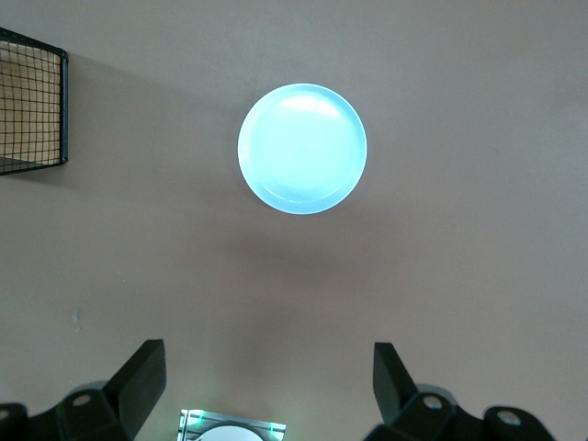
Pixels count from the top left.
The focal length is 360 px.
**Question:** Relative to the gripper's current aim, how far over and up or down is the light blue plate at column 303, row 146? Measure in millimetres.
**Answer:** 25 millimetres right and 128 millimetres up.

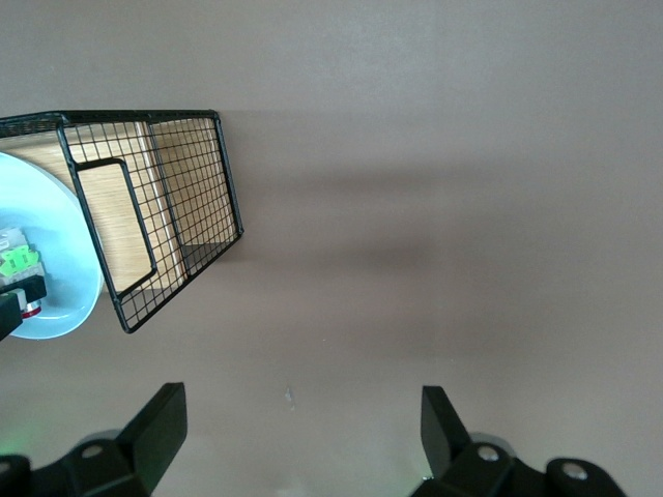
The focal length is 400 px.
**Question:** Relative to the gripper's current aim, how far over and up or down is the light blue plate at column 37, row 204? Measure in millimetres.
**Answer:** 260 millimetres left and 78 millimetres up.

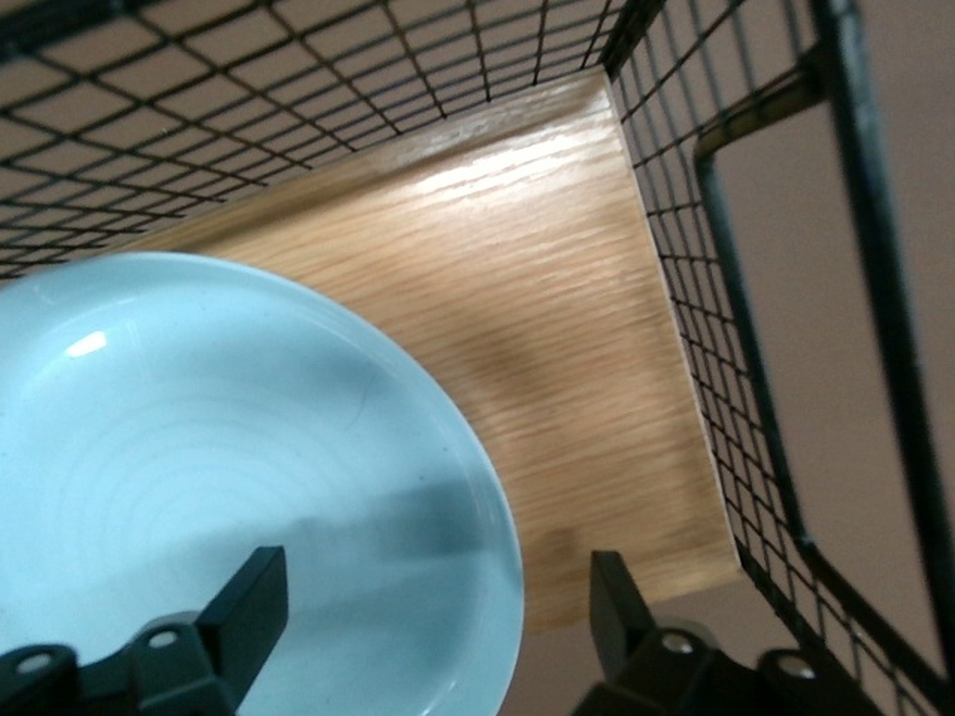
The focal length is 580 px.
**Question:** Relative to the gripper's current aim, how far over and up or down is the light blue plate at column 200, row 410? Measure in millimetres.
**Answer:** 71 millimetres left and 44 millimetres up.

